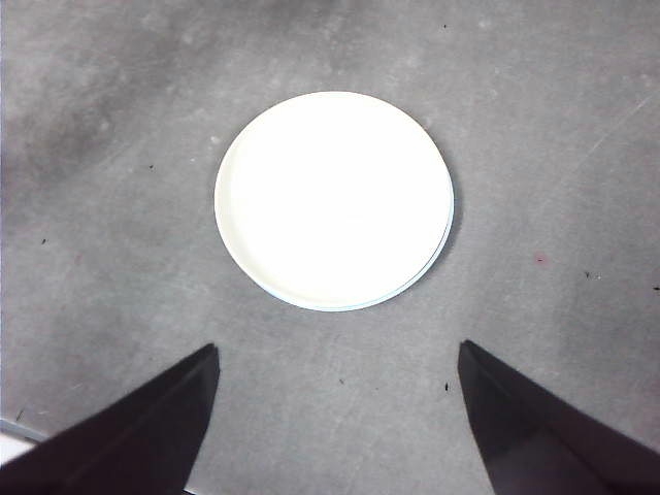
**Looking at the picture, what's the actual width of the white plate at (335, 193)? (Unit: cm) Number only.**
20.5

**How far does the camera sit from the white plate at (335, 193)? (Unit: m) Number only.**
0.431

